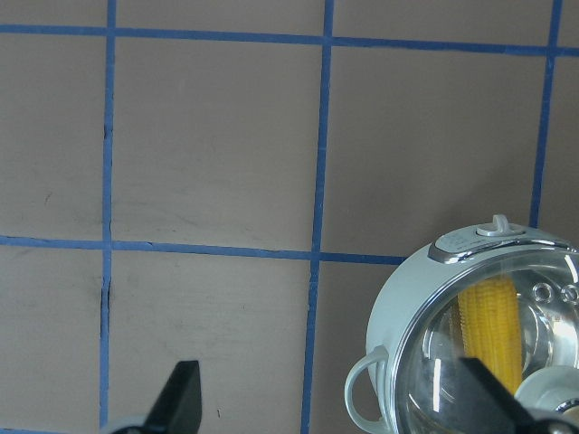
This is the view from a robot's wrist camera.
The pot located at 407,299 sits 37.2 cm from the camera.
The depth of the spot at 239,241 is 47.3 cm.
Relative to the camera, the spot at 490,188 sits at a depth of 46.3 cm.
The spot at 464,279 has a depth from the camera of 34.5 cm.
